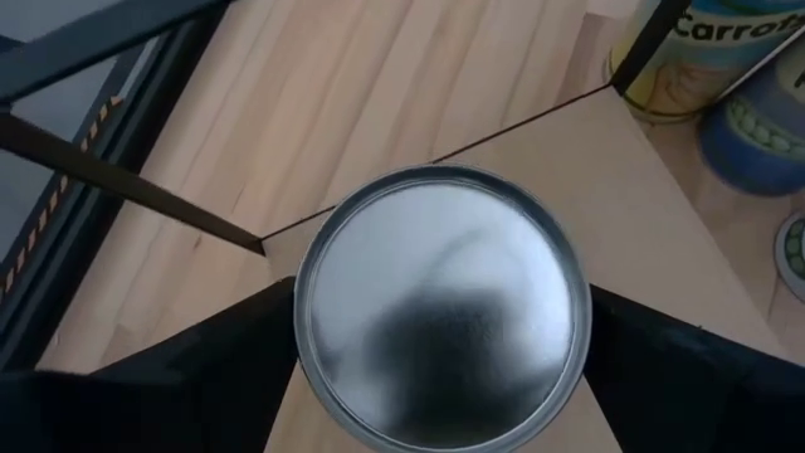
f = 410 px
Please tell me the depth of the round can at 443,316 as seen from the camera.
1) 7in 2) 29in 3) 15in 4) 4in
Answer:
4) 4in
